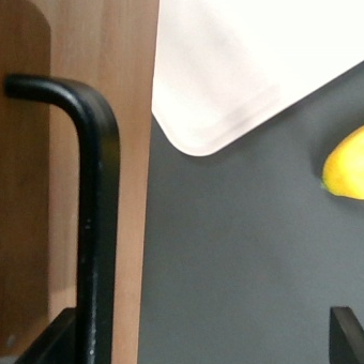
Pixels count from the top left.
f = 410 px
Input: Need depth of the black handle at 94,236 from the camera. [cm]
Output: That's 12.0 centimeters.
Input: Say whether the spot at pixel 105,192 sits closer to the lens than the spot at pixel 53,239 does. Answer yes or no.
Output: yes
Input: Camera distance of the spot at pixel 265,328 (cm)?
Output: 40.8 centimeters.
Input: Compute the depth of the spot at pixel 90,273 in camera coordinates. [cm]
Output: Roughly 12.2 centimeters from the viewpoint.
